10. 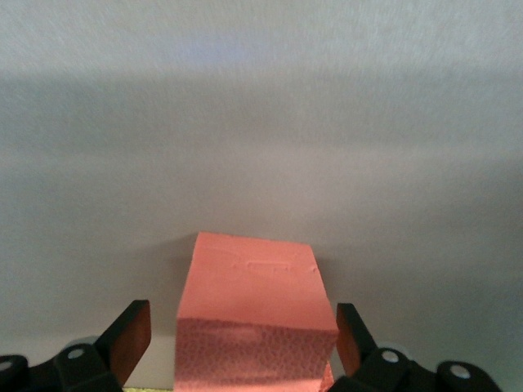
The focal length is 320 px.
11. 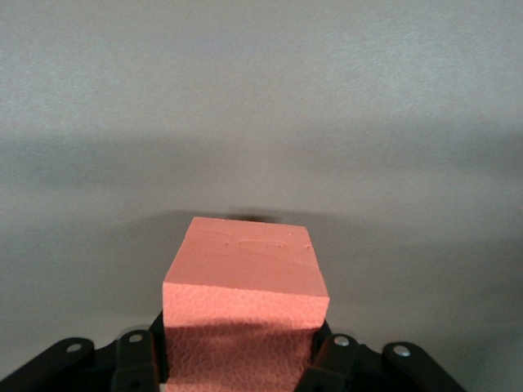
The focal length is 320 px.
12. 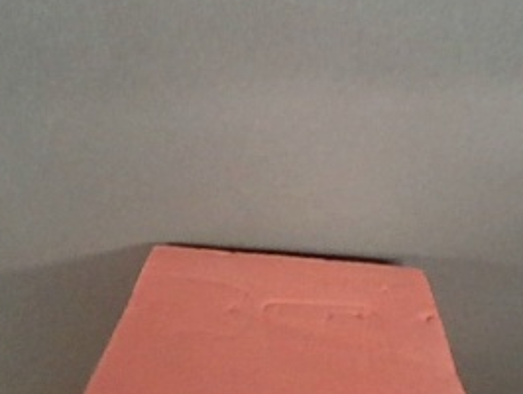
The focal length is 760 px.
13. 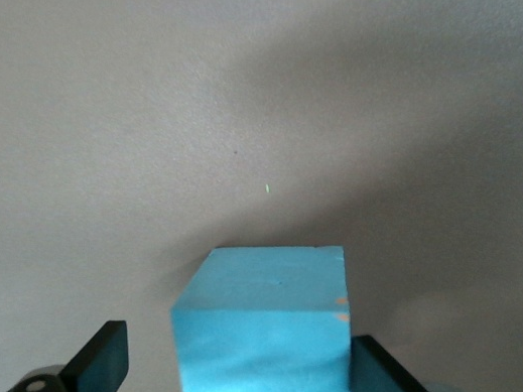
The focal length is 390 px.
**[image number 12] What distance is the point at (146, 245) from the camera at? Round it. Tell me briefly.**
Around 17 centimetres.

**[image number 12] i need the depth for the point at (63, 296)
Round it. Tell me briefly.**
Around 17 centimetres.

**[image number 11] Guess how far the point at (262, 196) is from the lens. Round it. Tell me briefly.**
About 20 centimetres from the camera.

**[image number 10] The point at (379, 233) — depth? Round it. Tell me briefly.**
About 17 centimetres from the camera.

